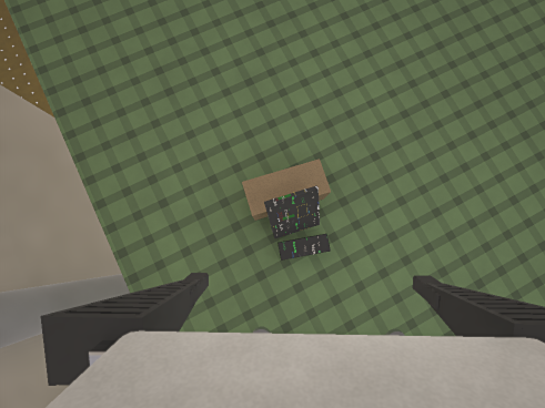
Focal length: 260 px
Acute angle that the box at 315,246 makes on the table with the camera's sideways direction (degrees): 10
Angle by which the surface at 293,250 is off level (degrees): 0
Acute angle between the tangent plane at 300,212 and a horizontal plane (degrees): 59
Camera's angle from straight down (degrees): 10
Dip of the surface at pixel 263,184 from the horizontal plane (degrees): 0
